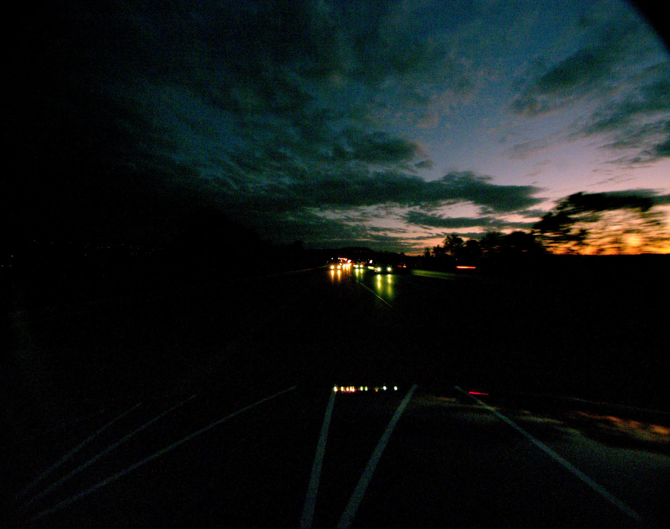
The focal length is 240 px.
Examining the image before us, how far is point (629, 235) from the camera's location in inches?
1099

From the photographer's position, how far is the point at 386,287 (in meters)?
15.5

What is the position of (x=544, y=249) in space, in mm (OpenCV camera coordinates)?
(31727, -2668, 35876)

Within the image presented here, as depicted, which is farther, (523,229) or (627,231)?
(523,229)

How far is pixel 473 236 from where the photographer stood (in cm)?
5681

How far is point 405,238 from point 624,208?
81.0 ft

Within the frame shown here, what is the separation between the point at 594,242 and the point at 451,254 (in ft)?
132

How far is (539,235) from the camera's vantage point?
38.7 metres

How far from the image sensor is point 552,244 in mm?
35191

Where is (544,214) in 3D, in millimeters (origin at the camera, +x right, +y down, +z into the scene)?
(31866, -8007, 35990)

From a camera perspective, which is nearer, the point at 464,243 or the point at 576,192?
the point at 576,192

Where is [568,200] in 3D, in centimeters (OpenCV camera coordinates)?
(3080, -890, 3126)

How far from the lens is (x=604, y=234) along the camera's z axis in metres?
30.5

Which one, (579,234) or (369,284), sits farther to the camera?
(579,234)

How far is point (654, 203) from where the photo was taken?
24.3 m

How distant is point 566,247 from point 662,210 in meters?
12.9

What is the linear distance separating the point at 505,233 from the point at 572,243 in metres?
10.8

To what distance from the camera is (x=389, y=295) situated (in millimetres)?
11659

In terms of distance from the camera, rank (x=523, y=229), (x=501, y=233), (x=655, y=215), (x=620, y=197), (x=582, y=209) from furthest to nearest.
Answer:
1. (x=501, y=233)
2. (x=523, y=229)
3. (x=582, y=209)
4. (x=620, y=197)
5. (x=655, y=215)

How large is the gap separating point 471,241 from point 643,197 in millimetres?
31504

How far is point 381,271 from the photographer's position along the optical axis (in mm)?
37419

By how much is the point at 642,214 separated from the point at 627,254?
433 centimetres

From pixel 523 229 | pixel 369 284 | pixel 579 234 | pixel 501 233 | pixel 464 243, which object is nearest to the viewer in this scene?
pixel 369 284
